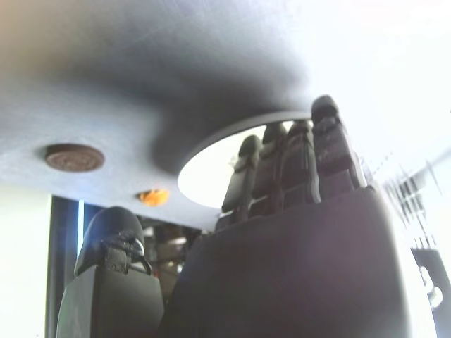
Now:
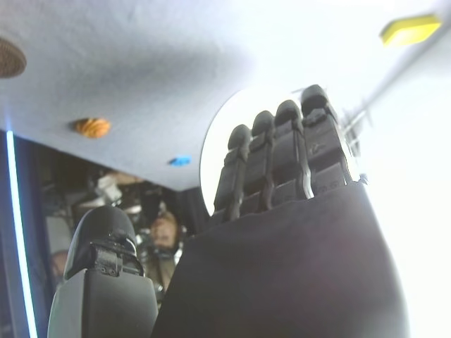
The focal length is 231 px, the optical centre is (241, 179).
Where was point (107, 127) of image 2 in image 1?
[166, 196]
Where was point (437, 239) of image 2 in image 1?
out of view
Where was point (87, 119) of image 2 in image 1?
[149, 191]
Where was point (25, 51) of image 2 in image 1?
[105, 151]
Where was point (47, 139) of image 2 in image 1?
[114, 204]
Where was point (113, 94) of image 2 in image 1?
[176, 174]
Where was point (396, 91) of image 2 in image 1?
out of view
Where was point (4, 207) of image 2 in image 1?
[69, 251]
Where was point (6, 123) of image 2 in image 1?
[82, 196]
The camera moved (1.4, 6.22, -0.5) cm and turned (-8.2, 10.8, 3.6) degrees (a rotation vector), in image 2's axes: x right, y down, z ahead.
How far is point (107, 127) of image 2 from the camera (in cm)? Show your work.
Same point in image 1: (166, 196)
Lens distortion: small
Corrected for the turn = (166, 196) rotated by (8.2, -10.8, -3.6) degrees = (115, 169)
Disparity in y = 169 − 127 = 42 px
Pixels from centre = 169 − 179 = -10 px
Depth = (focal length × move down − pixels from centre × move ahead) / disparity = (231 × 6.22 − (-10) × (-0.5)) / 42 = (1436.82 − 5) / 42 = 1431.82 / 42 = 34.1 cm
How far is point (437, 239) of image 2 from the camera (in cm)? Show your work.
Same point in image 1: out of view, so can't triangulate
Depth by eye ≈ 51.4 cm
